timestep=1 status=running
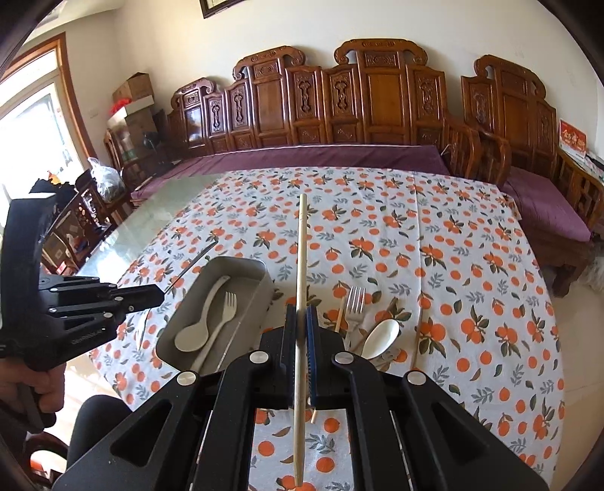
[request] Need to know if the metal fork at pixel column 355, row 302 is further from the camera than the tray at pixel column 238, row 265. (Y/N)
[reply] N
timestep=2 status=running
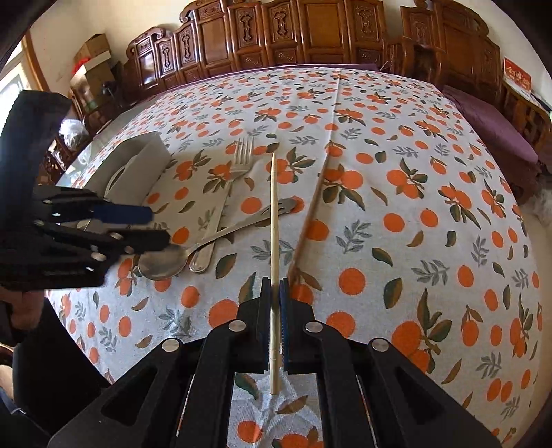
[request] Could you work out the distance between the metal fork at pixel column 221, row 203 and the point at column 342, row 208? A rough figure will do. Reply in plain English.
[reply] Approximately 12cm.
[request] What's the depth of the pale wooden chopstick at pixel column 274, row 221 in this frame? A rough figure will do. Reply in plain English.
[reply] About 15cm from the camera.
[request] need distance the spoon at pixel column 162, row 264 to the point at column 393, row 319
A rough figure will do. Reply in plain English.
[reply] Around 20cm, point to point.
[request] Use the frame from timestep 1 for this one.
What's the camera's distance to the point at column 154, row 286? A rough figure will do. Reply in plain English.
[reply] That's 19cm.
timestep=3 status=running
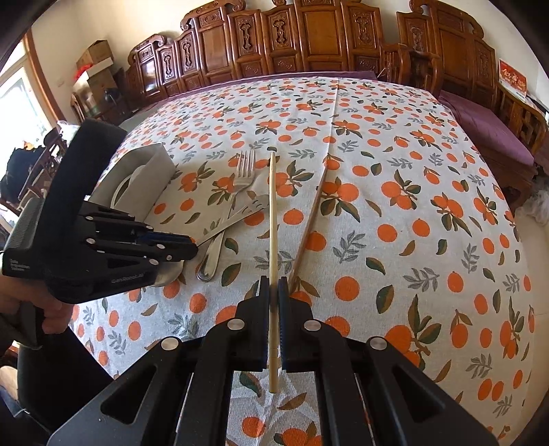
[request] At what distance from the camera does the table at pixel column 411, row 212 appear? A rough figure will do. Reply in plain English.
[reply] Around 19cm.
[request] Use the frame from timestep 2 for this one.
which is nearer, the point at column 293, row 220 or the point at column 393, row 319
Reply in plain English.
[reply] The point at column 393, row 319 sits closer.
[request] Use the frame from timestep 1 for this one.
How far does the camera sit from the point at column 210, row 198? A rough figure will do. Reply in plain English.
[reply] 71cm.
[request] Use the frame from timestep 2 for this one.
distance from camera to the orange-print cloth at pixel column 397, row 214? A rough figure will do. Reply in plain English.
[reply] Its depth is about 18cm.
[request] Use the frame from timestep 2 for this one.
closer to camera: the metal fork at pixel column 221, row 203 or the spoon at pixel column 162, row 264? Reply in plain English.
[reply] The spoon, it seems.
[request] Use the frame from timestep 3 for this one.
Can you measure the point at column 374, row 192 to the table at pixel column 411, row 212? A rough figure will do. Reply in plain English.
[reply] Roughly 5cm.
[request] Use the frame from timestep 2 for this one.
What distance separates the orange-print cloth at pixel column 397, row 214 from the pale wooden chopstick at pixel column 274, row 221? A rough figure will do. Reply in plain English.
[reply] Somewhere around 12cm.
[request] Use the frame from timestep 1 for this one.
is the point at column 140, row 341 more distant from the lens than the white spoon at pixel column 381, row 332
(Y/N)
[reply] Y
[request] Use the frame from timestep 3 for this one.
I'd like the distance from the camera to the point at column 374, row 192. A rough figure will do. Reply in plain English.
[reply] That's 22cm.
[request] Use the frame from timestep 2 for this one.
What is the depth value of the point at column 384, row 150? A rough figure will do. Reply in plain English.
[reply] 23cm or so.
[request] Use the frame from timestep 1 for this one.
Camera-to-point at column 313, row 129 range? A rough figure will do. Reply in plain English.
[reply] It's 124cm away.
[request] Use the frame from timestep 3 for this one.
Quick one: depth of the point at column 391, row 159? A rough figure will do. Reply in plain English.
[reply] Around 24cm.
